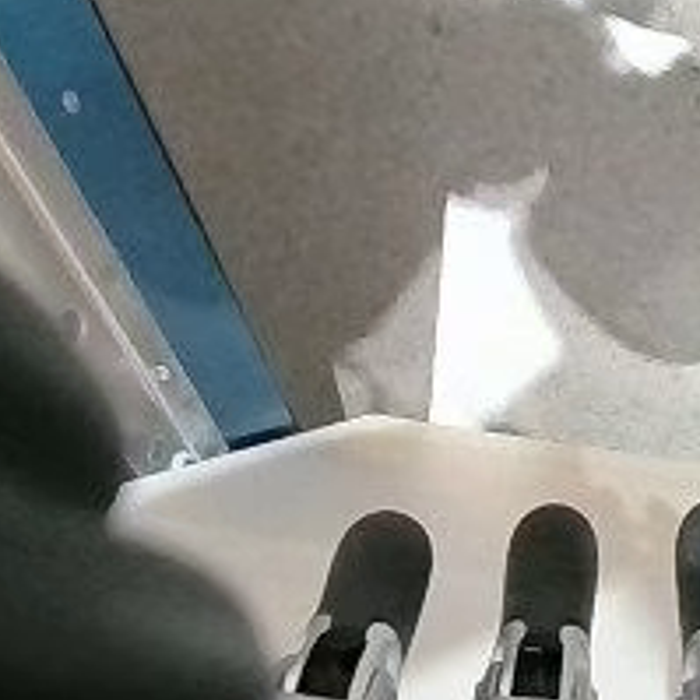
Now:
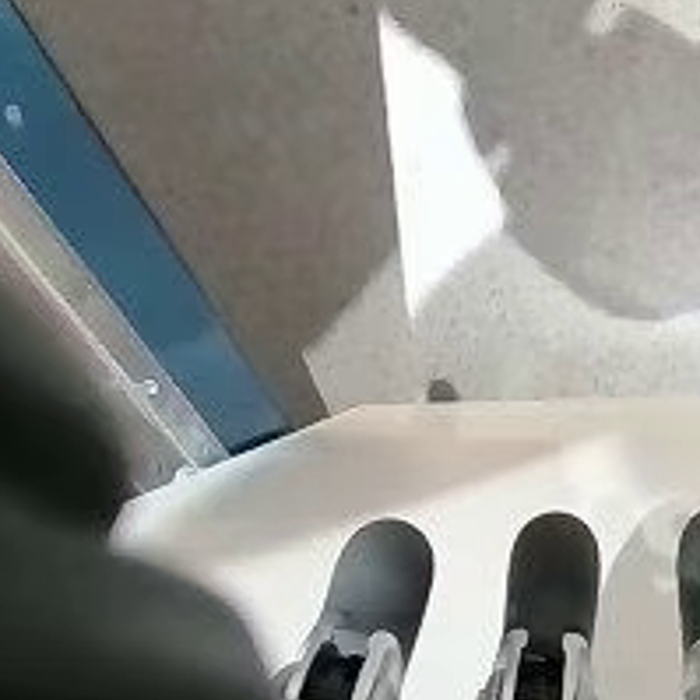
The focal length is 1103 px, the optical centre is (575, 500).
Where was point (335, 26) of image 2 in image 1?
[416, 41]
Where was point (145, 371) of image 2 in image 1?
[158, 356]
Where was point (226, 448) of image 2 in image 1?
[231, 440]
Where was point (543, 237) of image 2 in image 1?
[582, 279]
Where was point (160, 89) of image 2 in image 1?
[235, 71]
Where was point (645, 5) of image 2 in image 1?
out of view
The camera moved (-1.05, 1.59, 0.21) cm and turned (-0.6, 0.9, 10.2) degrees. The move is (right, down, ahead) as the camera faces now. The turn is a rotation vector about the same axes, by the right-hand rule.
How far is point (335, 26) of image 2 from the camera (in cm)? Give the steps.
In image 1: (416, 41)
Lens distortion: too large to triangulate
Depth by eye ≈ 54.6 cm
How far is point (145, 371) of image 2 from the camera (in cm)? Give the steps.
In image 1: (158, 356)
Lens distortion: too large to triangulate
Depth by eye ≈ 38.2 cm
